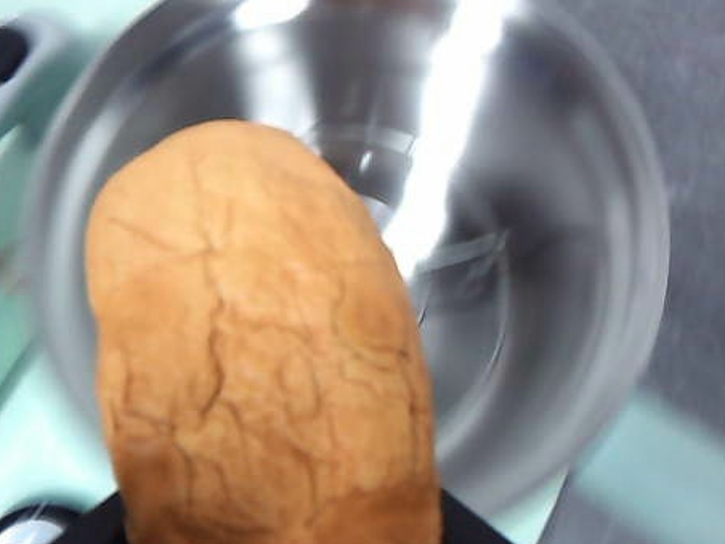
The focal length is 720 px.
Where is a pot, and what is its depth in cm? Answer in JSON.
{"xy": [520, 268], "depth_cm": 20.6}
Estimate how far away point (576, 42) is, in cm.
17.6
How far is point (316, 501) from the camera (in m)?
0.09
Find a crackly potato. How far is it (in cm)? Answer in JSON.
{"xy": [270, 416], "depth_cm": 9.4}
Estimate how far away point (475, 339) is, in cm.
21.0
